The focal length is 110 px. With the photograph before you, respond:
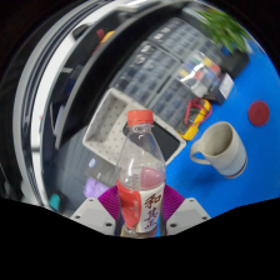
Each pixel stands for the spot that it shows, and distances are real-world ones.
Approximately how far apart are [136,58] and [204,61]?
282 millimetres

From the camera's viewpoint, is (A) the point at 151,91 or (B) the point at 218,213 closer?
(B) the point at 218,213

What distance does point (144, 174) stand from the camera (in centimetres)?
9.5

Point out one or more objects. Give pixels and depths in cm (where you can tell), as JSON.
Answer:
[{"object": "white mug", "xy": [220, 149], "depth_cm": 18.6}, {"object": "grey wire basket", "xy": [115, 125]}, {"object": "blue table", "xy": [250, 181]}, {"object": "keyboard", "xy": [169, 63], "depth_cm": 35.9}, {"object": "red disc", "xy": [259, 113]}, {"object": "yellow-and-red toy", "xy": [196, 119], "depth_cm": 35.0}]

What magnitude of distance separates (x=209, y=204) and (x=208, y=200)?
1.2 cm

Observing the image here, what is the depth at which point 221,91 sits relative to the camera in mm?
276

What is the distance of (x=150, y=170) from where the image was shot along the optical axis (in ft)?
0.314

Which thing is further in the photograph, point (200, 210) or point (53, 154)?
point (53, 154)

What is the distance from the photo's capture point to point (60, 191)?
3.081 ft

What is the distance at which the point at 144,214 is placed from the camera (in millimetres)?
103

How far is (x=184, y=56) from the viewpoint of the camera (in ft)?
1.109

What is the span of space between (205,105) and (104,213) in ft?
1.371

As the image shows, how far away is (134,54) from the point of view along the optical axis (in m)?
0.343

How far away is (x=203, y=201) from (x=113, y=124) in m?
0.422

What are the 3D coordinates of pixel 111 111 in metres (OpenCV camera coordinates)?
(-0.118, -0.112, 0.426)

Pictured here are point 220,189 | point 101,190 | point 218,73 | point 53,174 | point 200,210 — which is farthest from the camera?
point 53,174

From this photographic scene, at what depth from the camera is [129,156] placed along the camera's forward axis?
10.1 centimetres

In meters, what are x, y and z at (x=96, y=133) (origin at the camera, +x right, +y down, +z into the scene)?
(-0.195, -0.028, 0.460)
